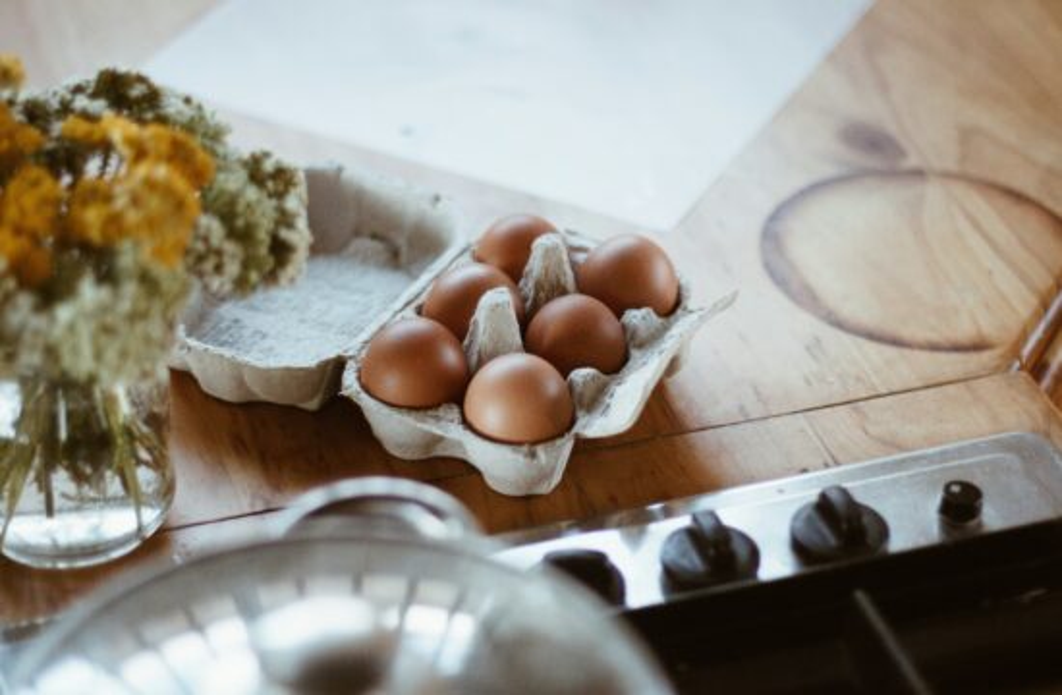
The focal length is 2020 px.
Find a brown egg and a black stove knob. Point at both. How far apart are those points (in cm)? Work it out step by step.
Brown egg: at (518, 400), depth ≈ 82.8 cm
Black stove knob: at (837, 528), depth ≈ 78.0 cm
Gap in the image plane ≈ 13.2 cm
Depth gap = 82.8 − 78.0 = 4.8 cm
Straight-line distance = √(gap in the image plane² + depth gap²) = √(13.2² + 4.8²) = 14.0 cm
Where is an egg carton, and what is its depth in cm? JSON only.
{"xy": [392, 286], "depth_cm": 96.5}
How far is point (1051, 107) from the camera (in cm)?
113.2
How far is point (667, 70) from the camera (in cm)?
119.2
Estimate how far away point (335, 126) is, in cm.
109.5
